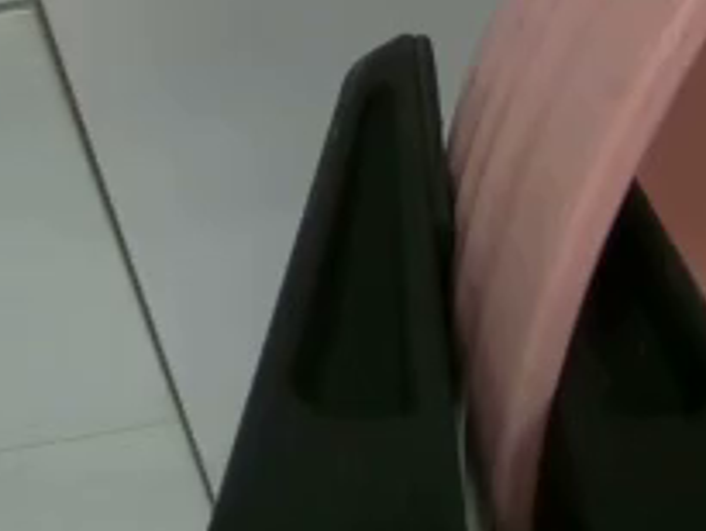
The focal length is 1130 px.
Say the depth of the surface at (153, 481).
39.0 cm.
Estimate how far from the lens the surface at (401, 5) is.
21.3 cm.
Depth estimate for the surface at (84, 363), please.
31.3 cm.
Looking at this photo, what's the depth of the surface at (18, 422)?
33.8 cm.
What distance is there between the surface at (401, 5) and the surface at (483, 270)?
13.5 cm.
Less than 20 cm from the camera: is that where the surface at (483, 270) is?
Yes.
